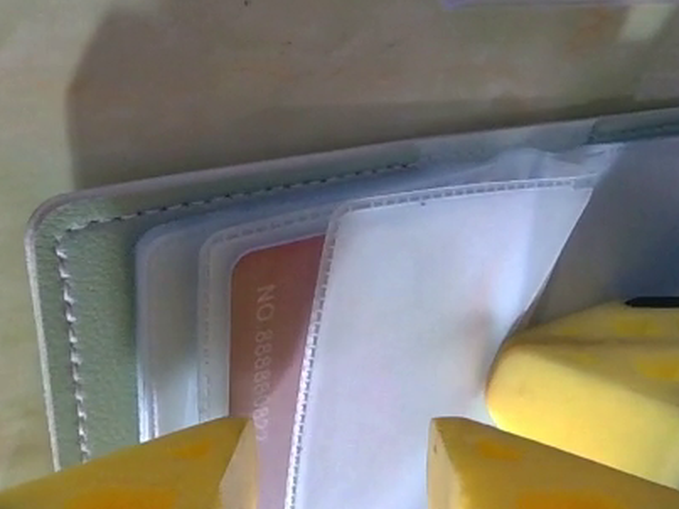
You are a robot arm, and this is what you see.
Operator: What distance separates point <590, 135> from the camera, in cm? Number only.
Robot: 12.9
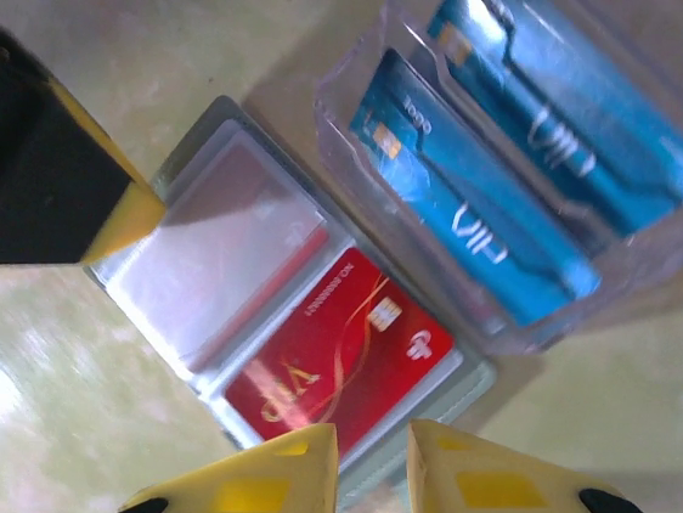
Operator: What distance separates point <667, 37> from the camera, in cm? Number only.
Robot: 15.7
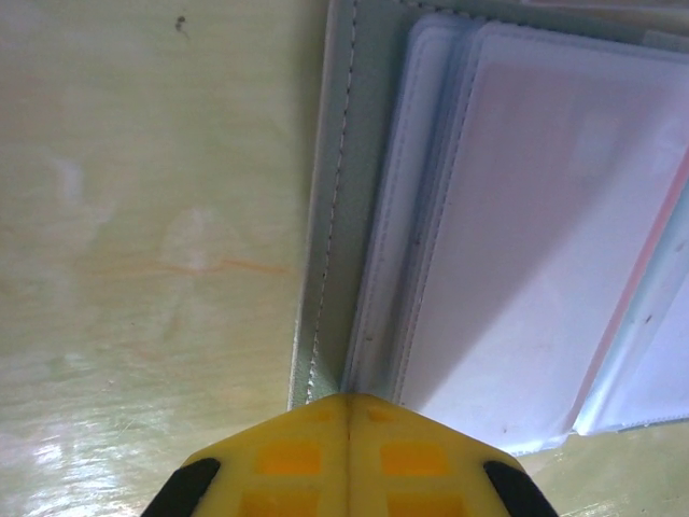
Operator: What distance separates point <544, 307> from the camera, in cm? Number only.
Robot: 8.8
